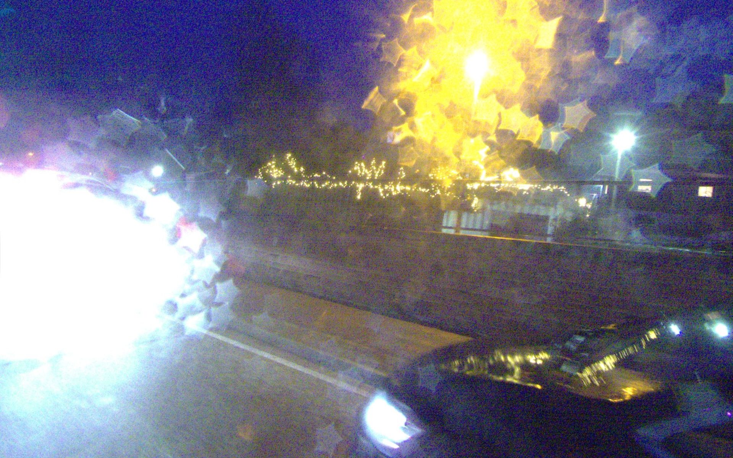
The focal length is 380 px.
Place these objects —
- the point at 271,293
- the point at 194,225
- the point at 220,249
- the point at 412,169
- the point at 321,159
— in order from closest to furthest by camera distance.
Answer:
the point at 271,293
the point at 220,249
the point at 194,225
the point at 321,159
the point at 412,169

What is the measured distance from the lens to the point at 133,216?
184 inches

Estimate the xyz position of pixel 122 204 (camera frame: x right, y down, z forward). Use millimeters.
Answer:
(-3013, -412, 4618)

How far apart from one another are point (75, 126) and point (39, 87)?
1.69ft

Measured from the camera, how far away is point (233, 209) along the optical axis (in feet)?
35.6

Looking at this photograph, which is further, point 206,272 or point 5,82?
point 206,272

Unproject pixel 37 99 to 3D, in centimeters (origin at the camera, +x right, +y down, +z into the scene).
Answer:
(-327, -133, 373)

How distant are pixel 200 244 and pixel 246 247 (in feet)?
7.57

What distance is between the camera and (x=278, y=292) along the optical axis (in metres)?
8.74

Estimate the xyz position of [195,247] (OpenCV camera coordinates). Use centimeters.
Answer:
(-533, 25, 1161)

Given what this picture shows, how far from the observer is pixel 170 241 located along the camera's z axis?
5084 mm

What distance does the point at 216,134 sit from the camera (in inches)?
1539

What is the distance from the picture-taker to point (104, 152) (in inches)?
172

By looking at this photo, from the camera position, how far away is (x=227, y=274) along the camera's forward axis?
33.1 feet

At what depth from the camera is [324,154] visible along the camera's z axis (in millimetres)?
21094

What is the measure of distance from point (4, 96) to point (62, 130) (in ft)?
1.65

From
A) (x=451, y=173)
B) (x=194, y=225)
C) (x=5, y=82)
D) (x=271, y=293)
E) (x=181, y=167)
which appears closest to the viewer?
(x=5, y=82)

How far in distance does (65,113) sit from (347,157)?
29.1m

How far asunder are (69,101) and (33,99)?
30cm

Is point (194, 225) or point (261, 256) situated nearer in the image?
point (261, 256)

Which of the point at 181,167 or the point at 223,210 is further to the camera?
the point at 181,167

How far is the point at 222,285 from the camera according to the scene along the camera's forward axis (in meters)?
8.07

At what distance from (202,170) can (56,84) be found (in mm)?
25616
